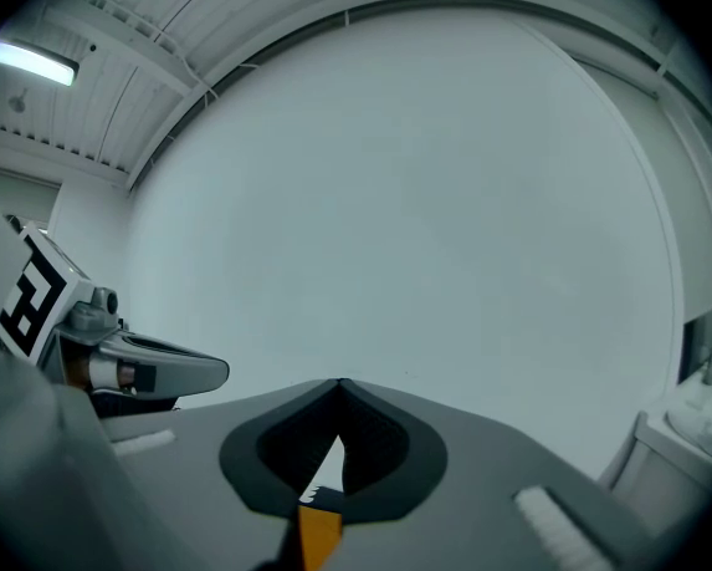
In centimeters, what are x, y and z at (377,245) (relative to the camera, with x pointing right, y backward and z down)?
(4.4, -38.1, -8.2)

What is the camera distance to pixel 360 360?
14.46 inches

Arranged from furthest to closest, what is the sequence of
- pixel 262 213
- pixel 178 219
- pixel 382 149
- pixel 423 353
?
pixel 178 219 → pixel 262 213 → pixel 382 149 → pixel 423 353

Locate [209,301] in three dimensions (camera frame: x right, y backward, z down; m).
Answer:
(-0.514, -0.547, 0.054)

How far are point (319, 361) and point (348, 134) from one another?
1.904ft

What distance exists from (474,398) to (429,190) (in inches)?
16.32

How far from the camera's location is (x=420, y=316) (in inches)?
13.42

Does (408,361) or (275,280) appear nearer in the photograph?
(408,361)

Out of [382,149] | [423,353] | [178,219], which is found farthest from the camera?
[178,219]

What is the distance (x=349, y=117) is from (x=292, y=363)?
26.99 inches

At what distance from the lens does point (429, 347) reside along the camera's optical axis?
329mm

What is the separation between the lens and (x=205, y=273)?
0.569m

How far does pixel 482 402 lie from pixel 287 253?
21.11 inches

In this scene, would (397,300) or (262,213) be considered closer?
(397,300)

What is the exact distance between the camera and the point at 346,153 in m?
0.426

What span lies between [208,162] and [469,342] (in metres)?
1.232

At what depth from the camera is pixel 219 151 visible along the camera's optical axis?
65.2 centimetres

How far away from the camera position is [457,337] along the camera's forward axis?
1.035 ft

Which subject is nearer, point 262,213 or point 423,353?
point 423,353

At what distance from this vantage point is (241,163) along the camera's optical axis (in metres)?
0.568

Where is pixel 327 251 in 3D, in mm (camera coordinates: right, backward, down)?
(-64, -415, -76)

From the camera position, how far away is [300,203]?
17.88 inches

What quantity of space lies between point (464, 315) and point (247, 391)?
1.950 ft
